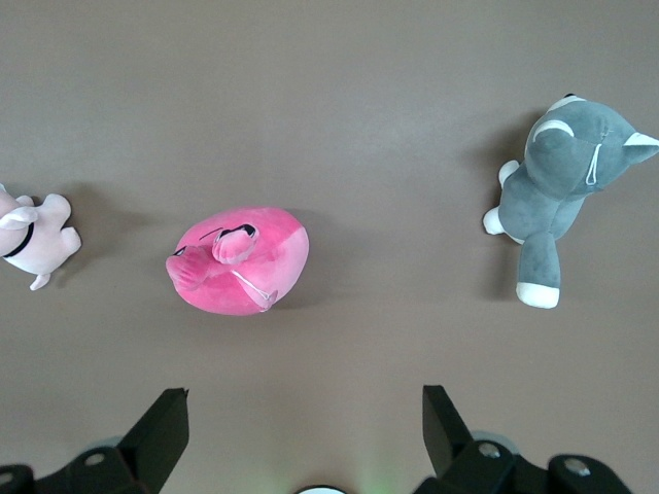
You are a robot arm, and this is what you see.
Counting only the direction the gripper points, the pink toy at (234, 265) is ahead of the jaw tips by thirty-one centimetres.
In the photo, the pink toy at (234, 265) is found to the left of the gripper.
